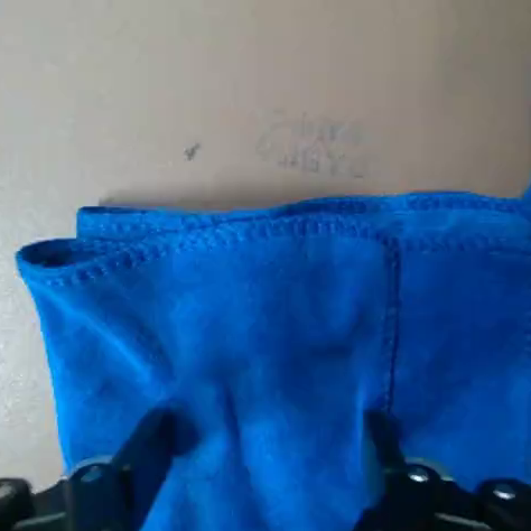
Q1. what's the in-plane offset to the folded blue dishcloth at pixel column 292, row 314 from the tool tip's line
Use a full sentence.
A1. The end effector points straight at the folded blue dishcloth at pixel column 292, row 314 after shifting 0.3 inches to the right and 1.7 inches up.

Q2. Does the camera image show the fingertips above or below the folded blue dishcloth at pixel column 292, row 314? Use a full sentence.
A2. The fingertips appear below the folded blue dishcloth at pixel column 292, row 314 in the camera image.

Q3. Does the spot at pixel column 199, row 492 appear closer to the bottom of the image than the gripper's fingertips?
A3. Yes.

